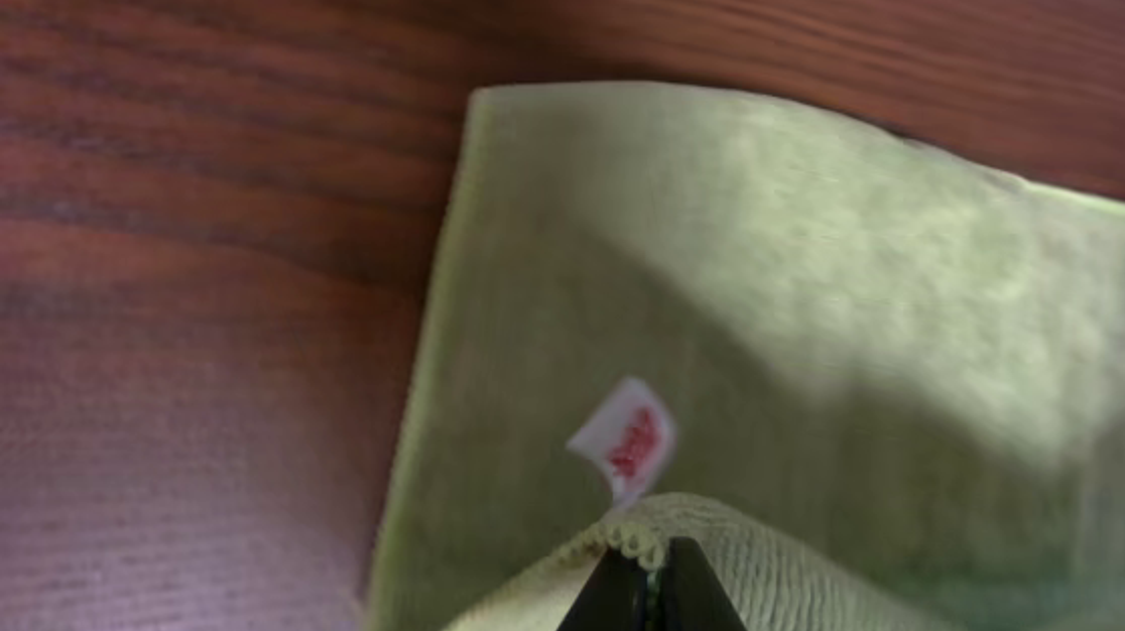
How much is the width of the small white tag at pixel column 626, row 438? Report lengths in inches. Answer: 1.0 in.
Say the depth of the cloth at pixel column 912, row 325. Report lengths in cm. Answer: 22.4 cm.
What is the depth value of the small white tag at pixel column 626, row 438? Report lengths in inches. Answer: 7.1 in.
